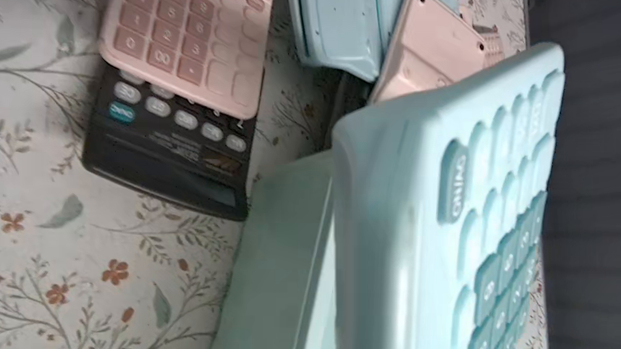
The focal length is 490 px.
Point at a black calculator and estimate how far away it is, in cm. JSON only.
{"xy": [162, 145], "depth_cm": 34.3}
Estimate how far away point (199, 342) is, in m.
0.375
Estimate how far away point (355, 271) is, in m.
0.077
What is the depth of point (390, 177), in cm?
7.7
